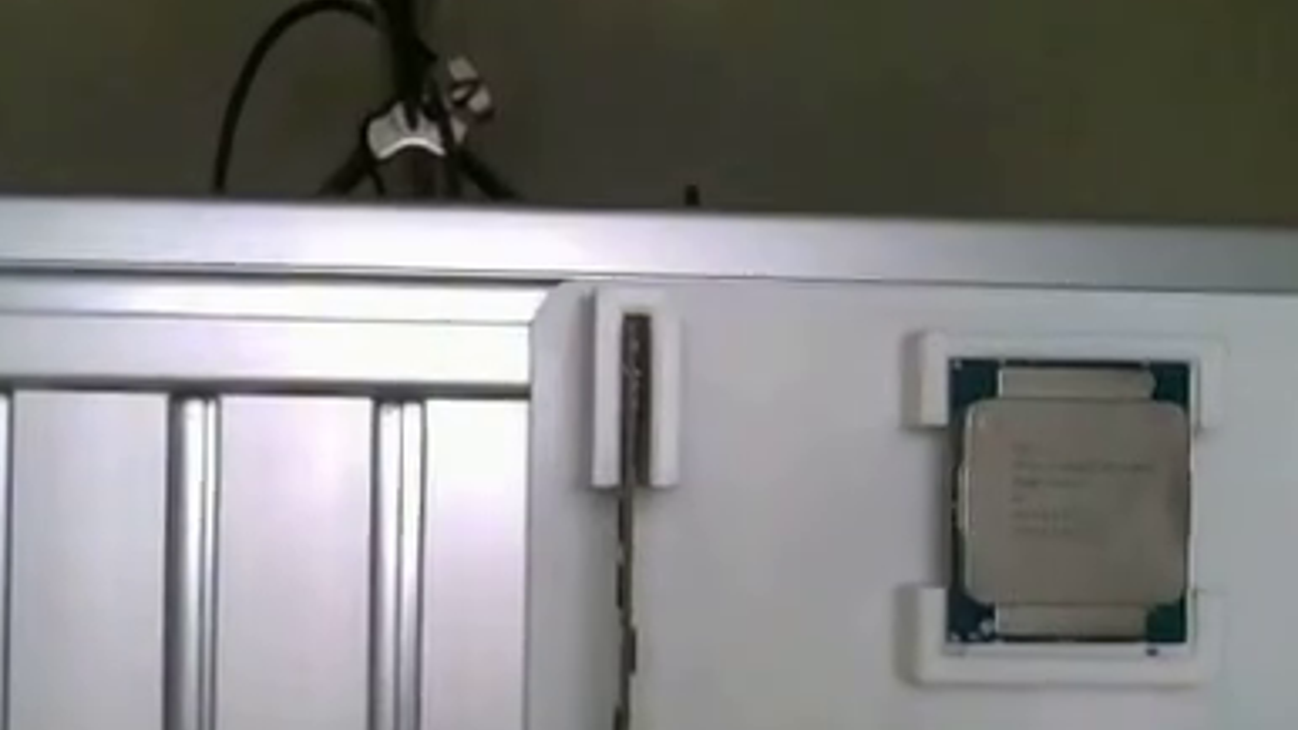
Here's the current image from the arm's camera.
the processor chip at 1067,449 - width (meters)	0.04
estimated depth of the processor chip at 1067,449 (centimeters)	24
